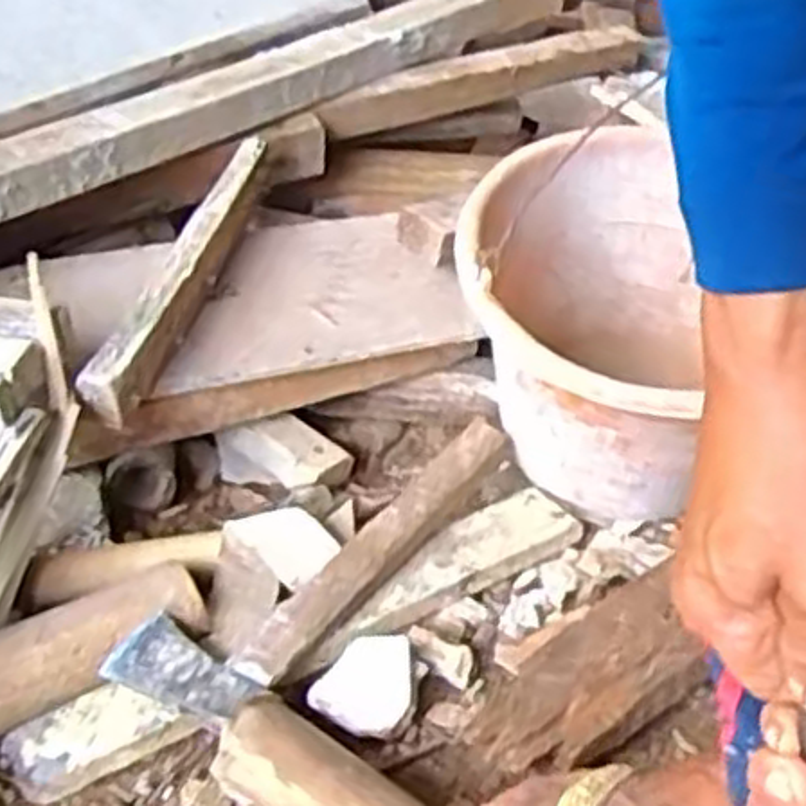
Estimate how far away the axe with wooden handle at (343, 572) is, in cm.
79.7
